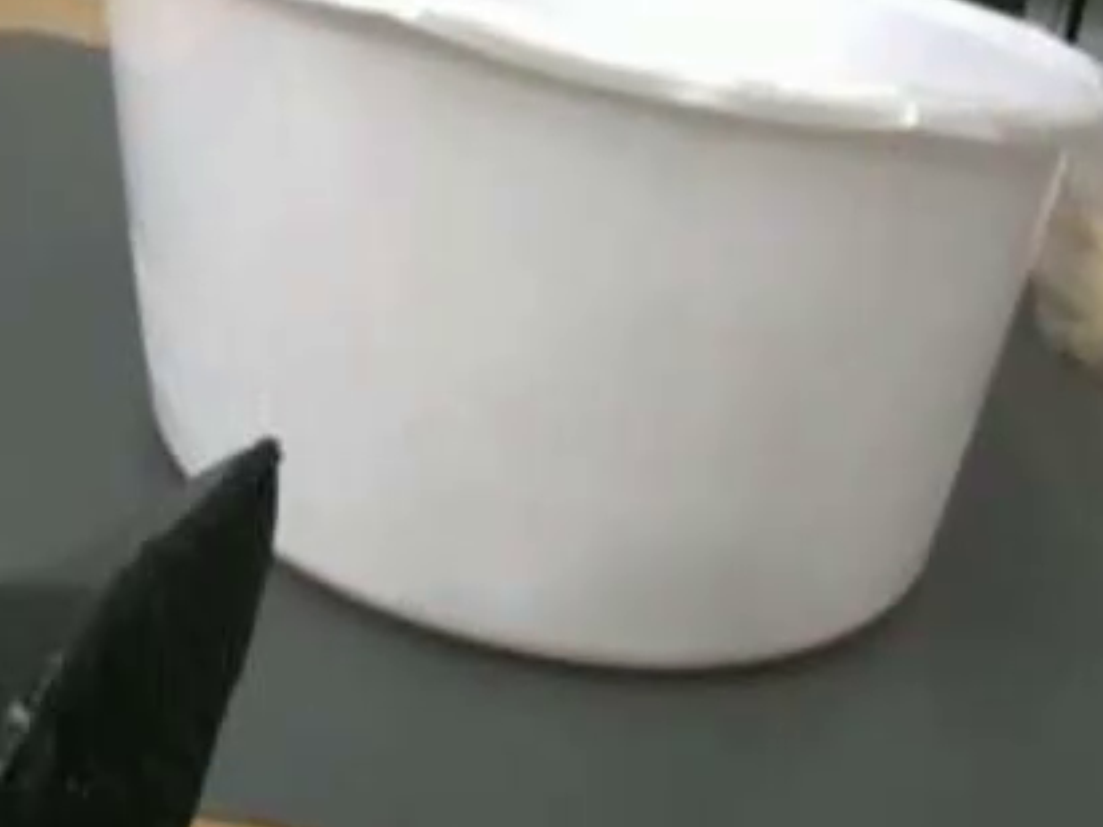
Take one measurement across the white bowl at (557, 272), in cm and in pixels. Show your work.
Physical span ≈ 17.6 cm
Endpoints: (121, 153), (985, 390)
Apparent span = √((985 - 121)² + (390 - 153)²) = 896 px
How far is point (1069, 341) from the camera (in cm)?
47.5
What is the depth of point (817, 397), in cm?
24.4
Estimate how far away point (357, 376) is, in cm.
23.5
